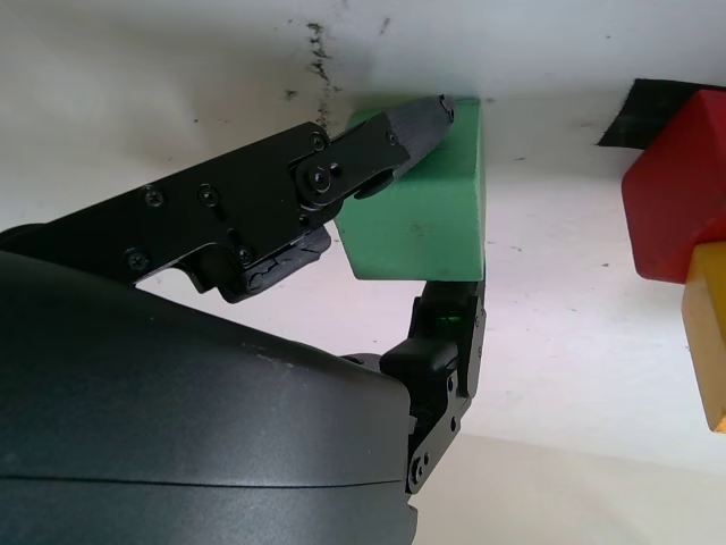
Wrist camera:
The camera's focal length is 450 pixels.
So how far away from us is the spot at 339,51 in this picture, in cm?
Approximately 15.1 centimeters.
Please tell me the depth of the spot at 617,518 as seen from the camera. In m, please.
Approximately 0.735 meters.
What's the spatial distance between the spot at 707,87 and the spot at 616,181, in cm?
Approximately 4.6 centimeters.
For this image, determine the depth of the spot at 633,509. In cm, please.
Approximately 73.2 centimeters.
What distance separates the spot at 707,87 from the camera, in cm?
Approximately 14.2 centimeters.
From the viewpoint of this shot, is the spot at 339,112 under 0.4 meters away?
Yes.
